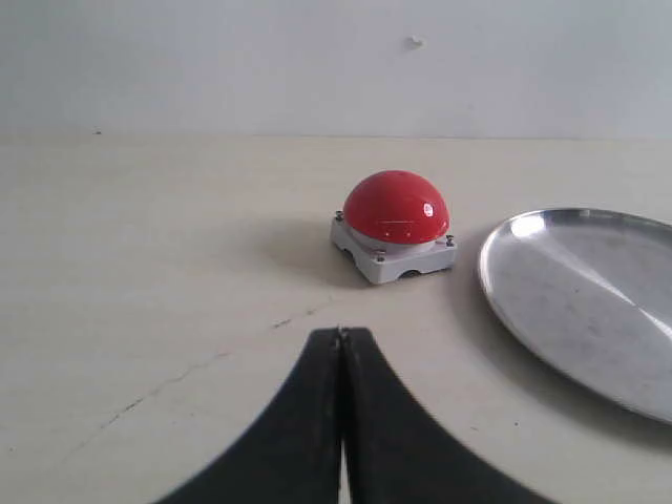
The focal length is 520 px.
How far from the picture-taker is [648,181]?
63.7cm

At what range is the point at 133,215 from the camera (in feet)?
1.74

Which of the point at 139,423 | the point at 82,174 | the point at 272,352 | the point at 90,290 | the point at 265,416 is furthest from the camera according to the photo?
the point at 82,174

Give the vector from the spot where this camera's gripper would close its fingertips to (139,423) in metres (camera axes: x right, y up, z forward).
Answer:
(-0.122, -0.088, 0.201)

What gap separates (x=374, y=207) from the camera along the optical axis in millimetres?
440

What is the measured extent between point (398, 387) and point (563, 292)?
1.310 feet

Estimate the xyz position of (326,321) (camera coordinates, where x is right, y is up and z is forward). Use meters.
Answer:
(-0.007, -0.073, 0.404)

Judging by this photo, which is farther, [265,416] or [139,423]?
[139,423]

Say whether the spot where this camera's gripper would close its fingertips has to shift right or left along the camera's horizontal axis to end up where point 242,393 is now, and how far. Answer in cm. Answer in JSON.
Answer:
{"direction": "left", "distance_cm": 6.3}

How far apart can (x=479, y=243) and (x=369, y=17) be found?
308 millimetres

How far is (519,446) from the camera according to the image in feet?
1.04

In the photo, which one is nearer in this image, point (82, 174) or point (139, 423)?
point (139, 423)

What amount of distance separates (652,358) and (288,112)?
49.3 centimetres

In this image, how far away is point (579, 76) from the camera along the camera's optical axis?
27.00 inches

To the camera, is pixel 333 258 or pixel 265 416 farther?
pixel 333 258

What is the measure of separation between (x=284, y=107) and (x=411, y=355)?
416 mm

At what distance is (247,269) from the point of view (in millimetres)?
458

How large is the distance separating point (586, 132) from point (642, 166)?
0.305 ft

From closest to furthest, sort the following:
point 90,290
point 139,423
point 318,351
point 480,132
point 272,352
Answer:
point 318,351 → point 139,423 → point 272,352 → point 90,290 → point 480,132

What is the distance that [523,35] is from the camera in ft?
2.13

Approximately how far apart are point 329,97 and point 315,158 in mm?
86

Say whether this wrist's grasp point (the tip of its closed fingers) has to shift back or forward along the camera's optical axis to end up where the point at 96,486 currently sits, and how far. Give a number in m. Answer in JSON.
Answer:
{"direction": "forward", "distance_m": 0.167}

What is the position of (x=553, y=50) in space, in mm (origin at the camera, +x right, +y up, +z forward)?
(278, 227, 664)

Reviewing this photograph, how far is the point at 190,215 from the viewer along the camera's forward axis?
53.3 cm

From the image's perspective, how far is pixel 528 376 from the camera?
36.4 centimetres

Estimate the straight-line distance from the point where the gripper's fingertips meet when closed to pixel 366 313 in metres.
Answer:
0.30

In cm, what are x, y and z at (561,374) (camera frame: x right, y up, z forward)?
(15.2, -9.8, 35.0)
